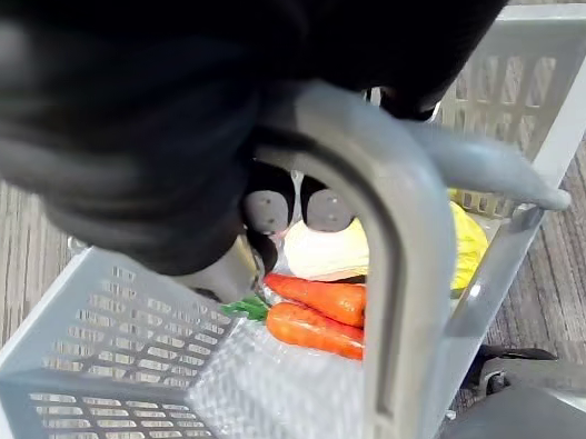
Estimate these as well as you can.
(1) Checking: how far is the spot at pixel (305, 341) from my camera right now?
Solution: 326 mm
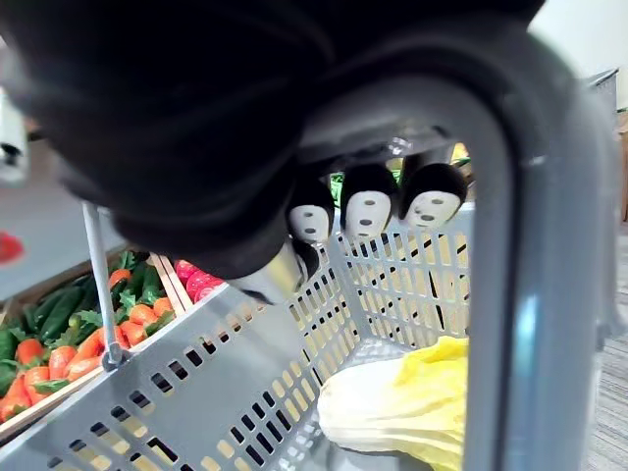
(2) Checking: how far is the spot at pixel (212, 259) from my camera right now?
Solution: 74 mm
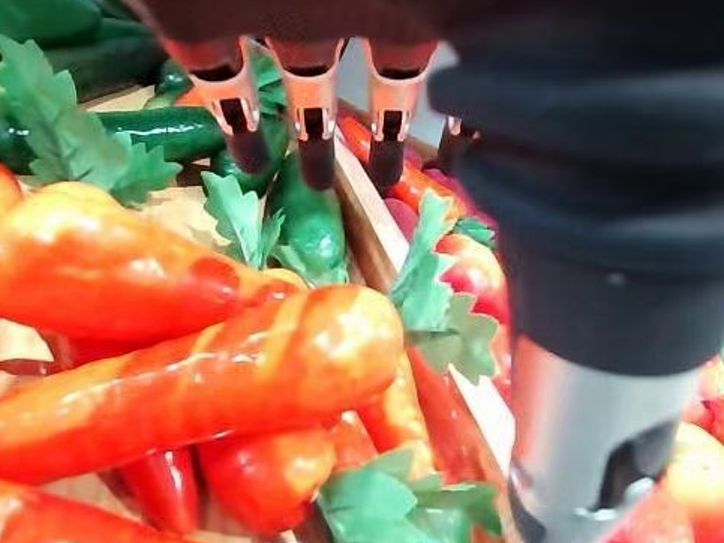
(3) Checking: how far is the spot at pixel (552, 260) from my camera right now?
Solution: 61 mm
